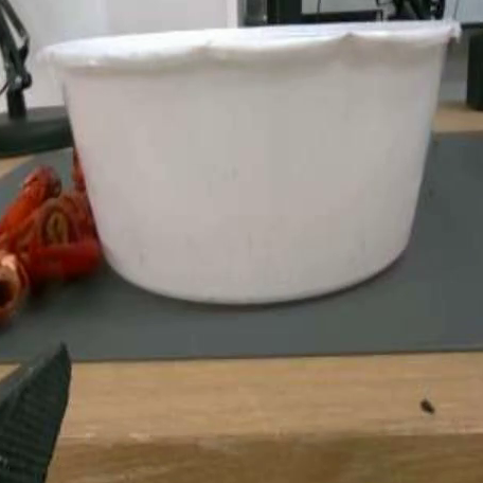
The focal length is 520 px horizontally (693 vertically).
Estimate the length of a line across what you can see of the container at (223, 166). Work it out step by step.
Physical span ≈ 16.9 cm
Edges: (85, 174), (425, 156)
Span in pixels = √((425 − 85)² + (174 − 156)²) = 340 px
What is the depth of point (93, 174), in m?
0.253
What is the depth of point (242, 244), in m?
0.229
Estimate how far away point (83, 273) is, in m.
0.277
